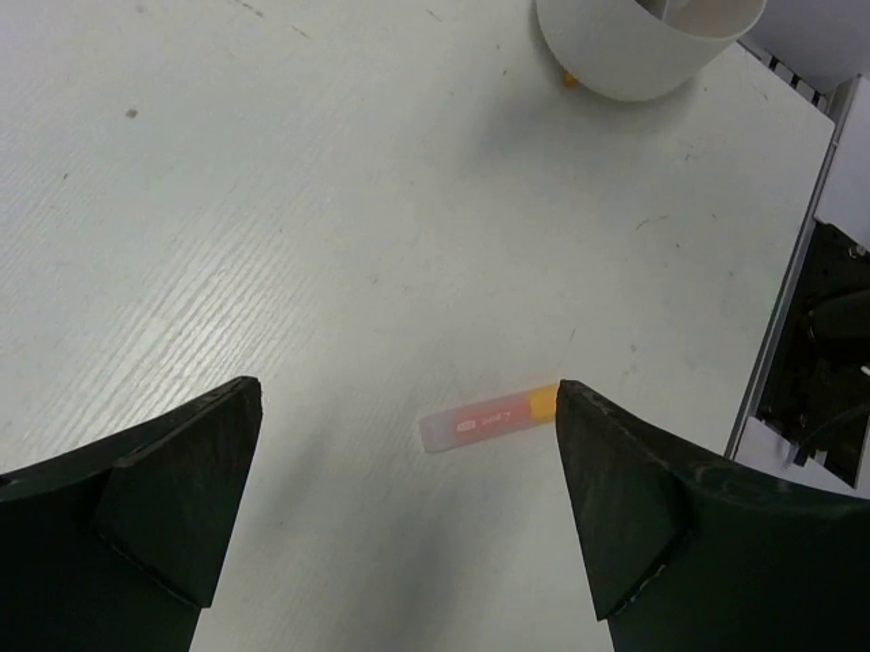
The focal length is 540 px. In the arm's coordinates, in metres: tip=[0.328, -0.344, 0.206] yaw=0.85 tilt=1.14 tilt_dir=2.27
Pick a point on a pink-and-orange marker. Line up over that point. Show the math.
Pink-and-orange marker: at (491, 417)
Spot straight below the gripper: (323, 426)
Error right in the image ≈ 0.107 m
Error up in the image ≈ 0.007 m
Image right, in the arm's axes = (cos(yaw), sin(yaw)) = (cos(0.85), sin(0.85)) = (0.660, 0.751)
Image up, in the arm's axes = (-sin(yaw), cos(yaw)) = (-0.751, 0.660)
Move = error right × image right + error up × image up = 0.107 × (0.660, 0.751) + 0.007 × (-0.751, 0.660) = (0.065, 0.085) m
Target = tip + move = (0.328, -0.344) + (0.065, 0.085) = (0.393, -0.259) m
Length of the move = √(0.065² + 0.085²) = 0.107 m
Lined up before the move (within 0.02 m)? 0.107 ≥ 0.02, so no
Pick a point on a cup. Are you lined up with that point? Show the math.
Cup: at (640, 61)
Spot straight below the gripper: (323, 426)
Error right in the image ≈ 0.201 m
Error up in the image ≈ 0.254 m
Image right, in the arm's axes = (cos(yaw), sin(yaw)) = (cos(0.85), sin(0.85)) = (0.660, 0.751)
Image up, in the arm's axes = (-sin(yaw), cos(yaw)) = (-0.751, 0.660)
Move = error right × image right + error up × image up = 0.201 × (0.660, 0.751) + 0.254 × (-0.751, 0.660) = (-0.058, 0.319) m
Target = tip + move = (0.328, -0.344) + (-0.058, 0.319) = (0.270, -0.025) m
Length of the move = √((-0.058)² + 0.319²) = 0.324 m
Lined up (within 0.02 m)? 0.324 ≥ 0.02, so no
